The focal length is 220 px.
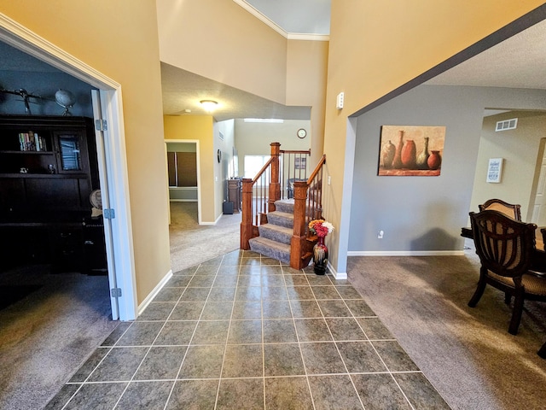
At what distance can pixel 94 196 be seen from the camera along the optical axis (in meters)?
2.76

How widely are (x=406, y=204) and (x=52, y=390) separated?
4.44m

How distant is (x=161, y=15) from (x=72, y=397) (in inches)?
141

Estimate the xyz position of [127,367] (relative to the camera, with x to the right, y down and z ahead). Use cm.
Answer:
(-105, 117, 161)

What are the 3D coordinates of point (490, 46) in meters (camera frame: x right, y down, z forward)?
(1.04, -0.76, 1.08)

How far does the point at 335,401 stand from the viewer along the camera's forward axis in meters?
1.39

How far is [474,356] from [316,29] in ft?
21.6

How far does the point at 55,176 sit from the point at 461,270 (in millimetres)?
5765

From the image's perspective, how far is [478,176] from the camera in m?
4.97

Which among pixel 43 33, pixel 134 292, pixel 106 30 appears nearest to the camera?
pixel 43 33

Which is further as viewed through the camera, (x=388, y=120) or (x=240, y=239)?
(x=240, y=239)

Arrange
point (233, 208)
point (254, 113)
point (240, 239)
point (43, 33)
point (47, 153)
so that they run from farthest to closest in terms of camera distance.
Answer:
point (233, 208)
point (254, 113)
point (240, 239)
point (47, 153)
point (43, 33)

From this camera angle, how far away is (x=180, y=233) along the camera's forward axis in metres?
4.96

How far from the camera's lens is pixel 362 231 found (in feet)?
12.3

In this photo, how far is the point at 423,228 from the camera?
12.3 ft

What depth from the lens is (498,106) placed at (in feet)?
11.6

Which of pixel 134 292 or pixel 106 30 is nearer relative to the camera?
pixel 106 30

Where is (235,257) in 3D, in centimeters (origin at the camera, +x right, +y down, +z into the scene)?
(-60, 85, 362)

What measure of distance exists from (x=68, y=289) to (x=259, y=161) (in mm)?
8294

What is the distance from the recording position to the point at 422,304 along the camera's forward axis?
2445 mm

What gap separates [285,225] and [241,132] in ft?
22.9

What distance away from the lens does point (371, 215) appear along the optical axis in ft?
12.2
